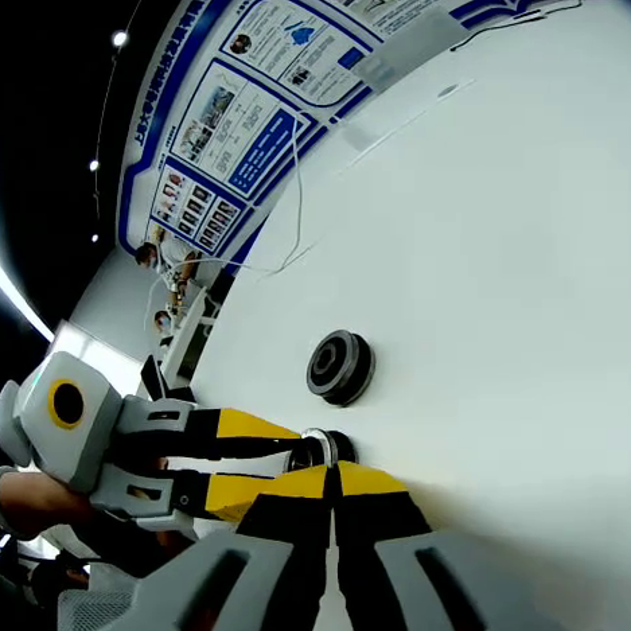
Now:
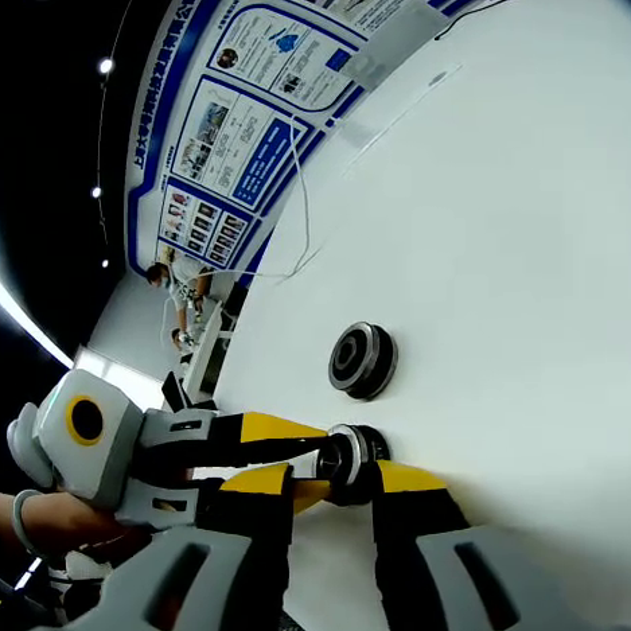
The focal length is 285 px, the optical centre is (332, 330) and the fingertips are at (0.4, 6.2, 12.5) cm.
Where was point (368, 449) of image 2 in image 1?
[338, 453]
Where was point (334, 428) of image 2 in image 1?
[307, 431]
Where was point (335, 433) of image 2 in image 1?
[308, 436]
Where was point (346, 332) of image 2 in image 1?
[326, 339]
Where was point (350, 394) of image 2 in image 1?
[326, 400]
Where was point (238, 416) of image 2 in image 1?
[216, 411]
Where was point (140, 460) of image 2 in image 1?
[117, 446]
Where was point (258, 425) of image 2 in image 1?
[235, 422]
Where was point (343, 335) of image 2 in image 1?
[323, 341]
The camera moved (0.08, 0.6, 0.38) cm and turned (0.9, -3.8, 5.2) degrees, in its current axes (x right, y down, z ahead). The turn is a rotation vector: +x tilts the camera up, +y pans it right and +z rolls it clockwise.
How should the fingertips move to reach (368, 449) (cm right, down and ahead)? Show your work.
In image 1: (338, 453)
Lens distortion: small
Without the rotation = (338, 453) rotated by (-0.9, 3.8, -5.2) degrees = (369, 457)
Shift in y = 457 − 449 = 8 px, too small to triangulate
Depth by eye ≈ 12.4 cm
Right of the camera ≈ 1.7 cm
Down from the camera ≈ 5.6 cm
From the fingertips = (right, down, depth) − fingertips = (1.7, 5.6, 12.4) − (0.4, 6.2, 12.5) = (1.3, -0.6, -0.1) cm
Would closing now pinch that exact spot? yes
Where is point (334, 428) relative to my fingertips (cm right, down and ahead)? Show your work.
In image 1: (307, 431)
Lens distortion: small
Without the rotation = (307, 431) rotated by (-0.9, 3.8, -5.2) degrees = (335, 437)
Shift in y = 437 − 428 = 9 px, too small to triangulate
Depth by eye ≈ 14.4 cm
Right of the camera ≈ 0.1 cm
Down from the camera ≈ 5.2 cm
From the fingertips = (right, down, depth) − fingertips = (0.1, 5.2, 14.4) − (0.4, 6.2, 12.5) = (-0.3, -1.0, 1.9) cm
Would closing now pinch that exact spot? no
